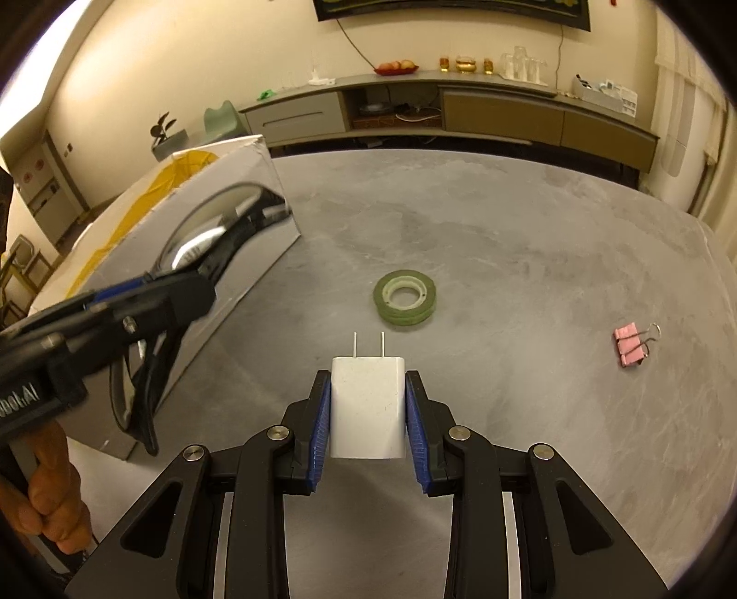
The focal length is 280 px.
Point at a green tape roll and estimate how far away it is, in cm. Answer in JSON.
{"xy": [404, 298], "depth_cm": 21.9}
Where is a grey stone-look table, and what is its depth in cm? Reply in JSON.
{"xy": [507, 240], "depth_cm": 24.4}
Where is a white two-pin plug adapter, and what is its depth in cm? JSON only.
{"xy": [367, 406], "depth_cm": 10.4}
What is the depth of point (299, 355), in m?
0.21
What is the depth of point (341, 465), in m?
0.15
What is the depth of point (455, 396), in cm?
17.0
